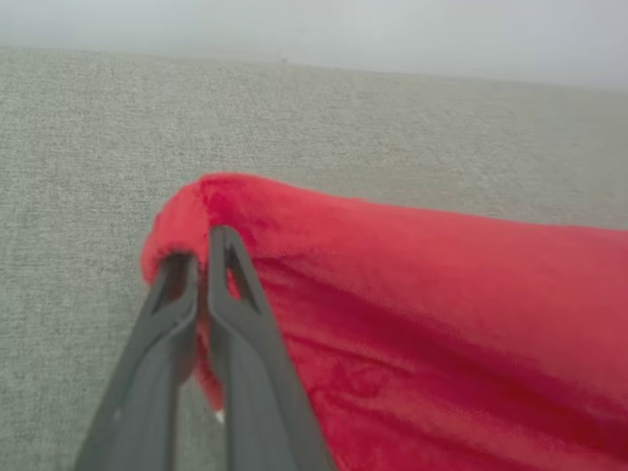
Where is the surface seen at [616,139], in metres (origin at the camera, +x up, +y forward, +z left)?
(0.066, 0.365, -0.202)

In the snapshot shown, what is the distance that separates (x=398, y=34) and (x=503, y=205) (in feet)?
0.902

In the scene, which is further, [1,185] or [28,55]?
[28,55]

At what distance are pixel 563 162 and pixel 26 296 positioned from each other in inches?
12.04

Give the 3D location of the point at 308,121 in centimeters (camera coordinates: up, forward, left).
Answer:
(6.2, 25.8, 0.3)

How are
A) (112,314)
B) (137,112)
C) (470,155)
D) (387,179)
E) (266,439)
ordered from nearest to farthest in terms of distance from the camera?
(266,439), (112,314), (137,112), (387,179), (470,155)

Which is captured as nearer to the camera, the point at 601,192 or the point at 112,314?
the point at 112,314

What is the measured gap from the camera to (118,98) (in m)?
0.217

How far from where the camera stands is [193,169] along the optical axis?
201 millimetres

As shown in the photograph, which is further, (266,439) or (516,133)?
(516,133)

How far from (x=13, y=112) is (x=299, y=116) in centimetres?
14.6

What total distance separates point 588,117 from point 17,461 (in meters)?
0.407

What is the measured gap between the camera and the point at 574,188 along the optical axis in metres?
0.299

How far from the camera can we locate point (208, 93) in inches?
9.65

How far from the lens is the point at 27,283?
0.458ft

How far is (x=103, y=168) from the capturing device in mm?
182

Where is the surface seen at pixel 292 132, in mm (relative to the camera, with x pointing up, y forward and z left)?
(53, 245, 11)

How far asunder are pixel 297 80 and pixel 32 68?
15.2 cm

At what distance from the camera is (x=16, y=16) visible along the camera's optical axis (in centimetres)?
34.1

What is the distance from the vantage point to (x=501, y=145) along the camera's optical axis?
0.307 meters

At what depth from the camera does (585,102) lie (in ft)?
1.296

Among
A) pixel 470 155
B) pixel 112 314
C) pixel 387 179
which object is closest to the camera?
pixel 112 314
